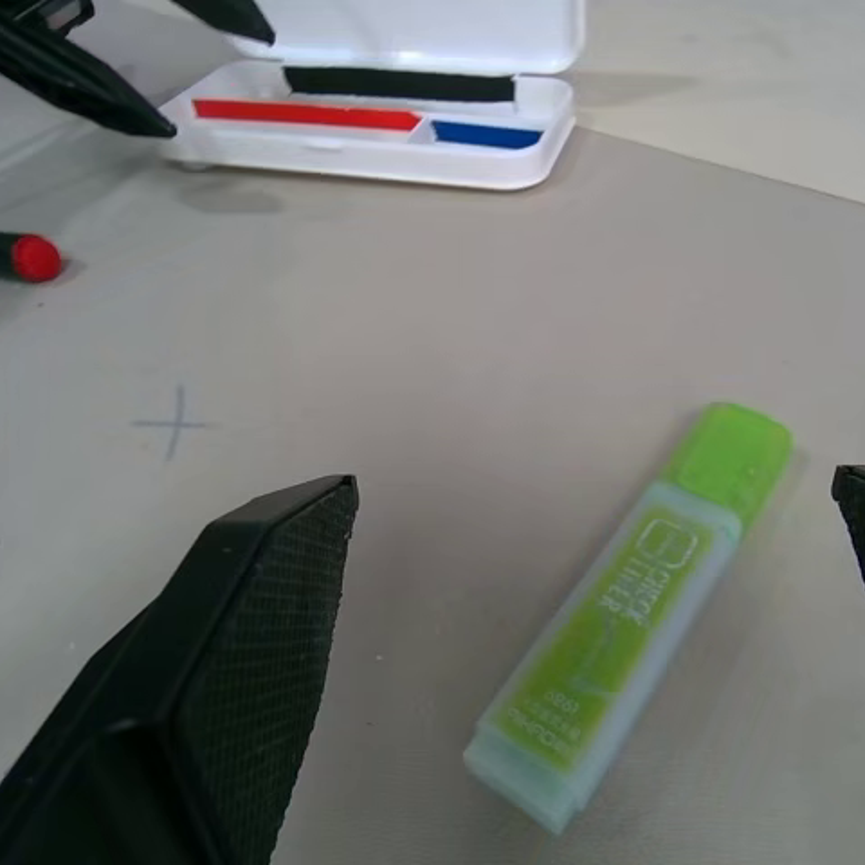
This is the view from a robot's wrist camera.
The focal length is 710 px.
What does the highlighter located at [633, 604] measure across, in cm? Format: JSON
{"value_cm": 2.5}
